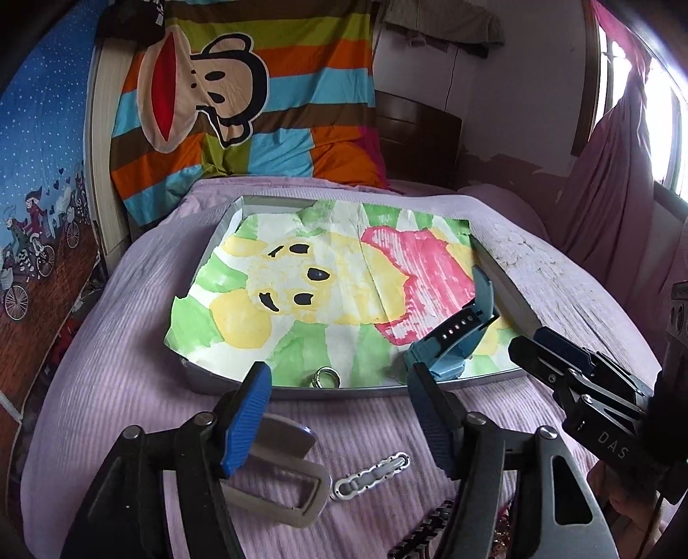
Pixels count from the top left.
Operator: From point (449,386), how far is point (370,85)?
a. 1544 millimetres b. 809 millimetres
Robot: a. 1544 millimetres
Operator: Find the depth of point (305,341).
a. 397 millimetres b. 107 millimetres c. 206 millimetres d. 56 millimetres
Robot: c. 206 millimetres
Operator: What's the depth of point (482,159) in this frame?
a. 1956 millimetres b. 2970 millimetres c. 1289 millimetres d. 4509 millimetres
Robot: c. 1289 millimetres
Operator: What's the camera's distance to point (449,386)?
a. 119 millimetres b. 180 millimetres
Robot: b. 180 millimetres
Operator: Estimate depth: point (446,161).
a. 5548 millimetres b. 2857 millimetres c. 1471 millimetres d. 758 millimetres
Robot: c. 1471 millimetres
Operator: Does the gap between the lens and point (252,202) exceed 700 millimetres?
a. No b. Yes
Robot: a. No
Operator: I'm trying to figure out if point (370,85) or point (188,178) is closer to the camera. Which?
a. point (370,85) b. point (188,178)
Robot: b. point (188,178)
